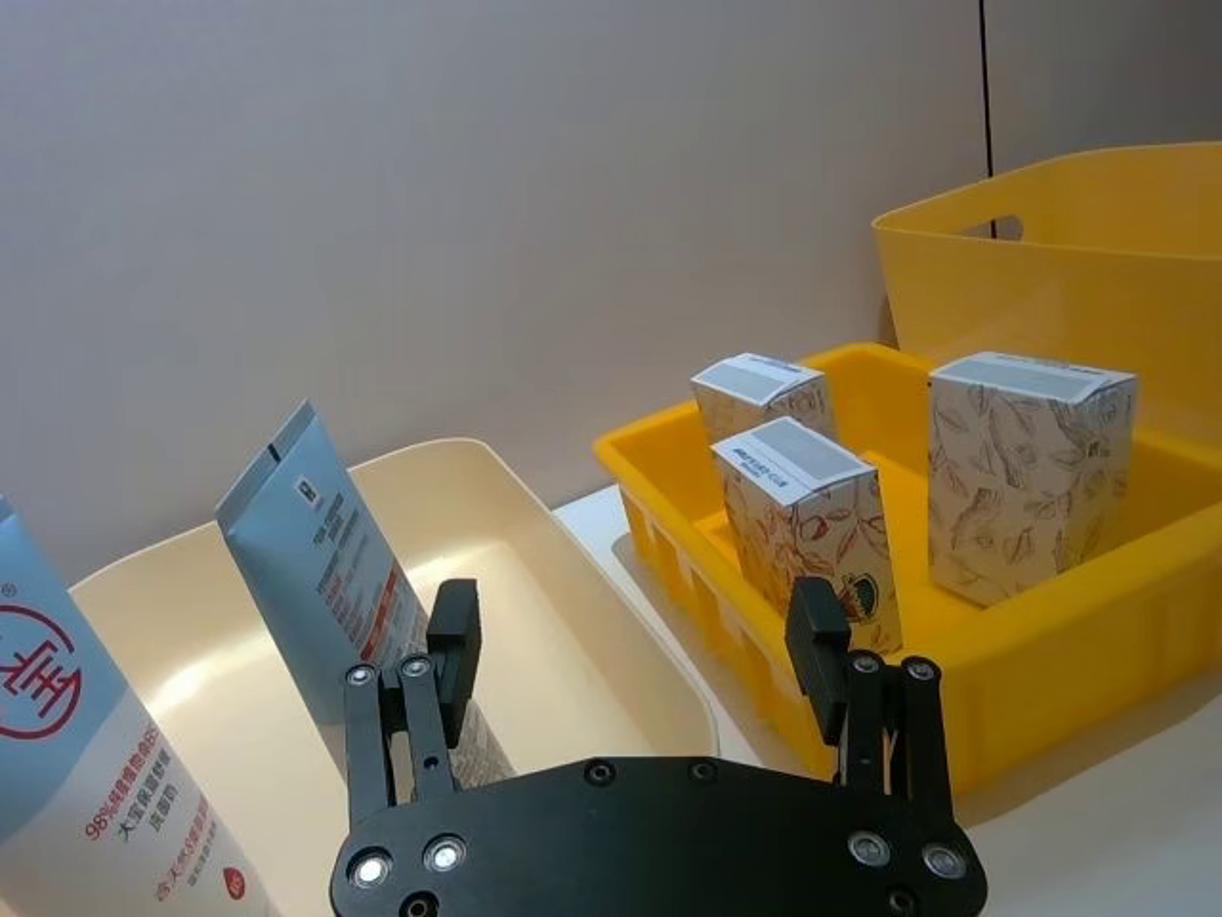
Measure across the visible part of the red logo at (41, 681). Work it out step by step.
True size ≈ 3.5 cm
Edges: (41, 614), (41, 738)
Apparent size = 738 − 614 = 124 px
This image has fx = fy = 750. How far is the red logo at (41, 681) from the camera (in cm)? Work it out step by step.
Depth = focal length × true size ÷ apparent size = 750 × 3.5 ÷ 124 = 21.2 cm
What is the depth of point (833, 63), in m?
0.49
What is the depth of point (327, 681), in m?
0.18
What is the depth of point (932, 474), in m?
0.32
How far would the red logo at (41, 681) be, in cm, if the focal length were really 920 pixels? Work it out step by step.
Depth = focal length × true size ÷ apparent size = 920 × 3.5 ÷ 124 = 26.0 cm
